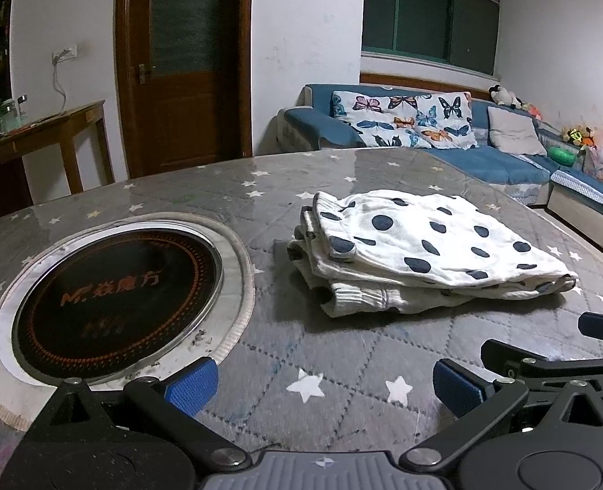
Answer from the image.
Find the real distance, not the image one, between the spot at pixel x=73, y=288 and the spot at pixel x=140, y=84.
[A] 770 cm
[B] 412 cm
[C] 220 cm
[C]
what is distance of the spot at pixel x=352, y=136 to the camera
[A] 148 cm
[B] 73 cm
[A]
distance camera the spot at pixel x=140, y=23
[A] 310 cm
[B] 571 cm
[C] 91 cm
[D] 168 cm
[D]
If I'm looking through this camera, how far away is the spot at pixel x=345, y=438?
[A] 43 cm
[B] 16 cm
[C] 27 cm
[B]
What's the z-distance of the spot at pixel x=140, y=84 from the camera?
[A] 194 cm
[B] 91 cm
[A]
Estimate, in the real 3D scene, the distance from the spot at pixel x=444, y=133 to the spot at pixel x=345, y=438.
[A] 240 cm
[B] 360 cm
[A]
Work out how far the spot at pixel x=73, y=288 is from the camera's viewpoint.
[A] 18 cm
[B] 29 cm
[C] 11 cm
[B]
